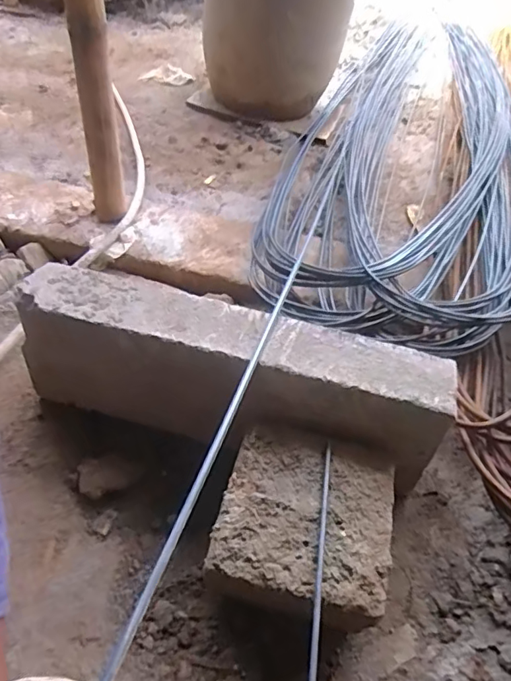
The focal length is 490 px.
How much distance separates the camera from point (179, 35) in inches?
88.79

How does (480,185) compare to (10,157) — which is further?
(10,157)

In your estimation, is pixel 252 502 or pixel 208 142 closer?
pixel 252 502

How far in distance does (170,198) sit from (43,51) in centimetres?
125.2

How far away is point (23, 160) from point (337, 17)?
1002mm

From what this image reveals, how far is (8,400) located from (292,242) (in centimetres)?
67.7

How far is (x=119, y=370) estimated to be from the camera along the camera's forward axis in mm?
704

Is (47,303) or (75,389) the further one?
(75,389)

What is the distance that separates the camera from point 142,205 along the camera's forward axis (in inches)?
46.20

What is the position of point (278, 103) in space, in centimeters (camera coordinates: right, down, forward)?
(7.9, -80.2, 166.3)

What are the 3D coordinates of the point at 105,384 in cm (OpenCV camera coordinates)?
(-22.4, 6.5, 73.2)

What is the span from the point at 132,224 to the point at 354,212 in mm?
581

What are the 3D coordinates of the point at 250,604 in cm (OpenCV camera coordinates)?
(-0.6, 33.3, 62.1)

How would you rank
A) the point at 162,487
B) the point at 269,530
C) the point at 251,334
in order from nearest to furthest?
the point at 269,530 < the point at 251,334 < the point at 162,487

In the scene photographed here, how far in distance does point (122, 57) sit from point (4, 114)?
29.41 inches

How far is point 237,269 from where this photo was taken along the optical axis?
1045 mm

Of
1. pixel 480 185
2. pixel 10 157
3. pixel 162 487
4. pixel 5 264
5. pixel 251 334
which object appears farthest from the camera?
pixel 10 157

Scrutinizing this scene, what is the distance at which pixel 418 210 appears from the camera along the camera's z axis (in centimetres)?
138.1

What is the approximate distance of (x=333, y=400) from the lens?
2.006 ft

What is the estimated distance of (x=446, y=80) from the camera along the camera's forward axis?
2282 millimetres

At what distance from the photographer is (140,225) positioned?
112.3 centimetres

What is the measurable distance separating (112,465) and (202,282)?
0.452 m

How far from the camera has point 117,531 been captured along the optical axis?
2.156ft
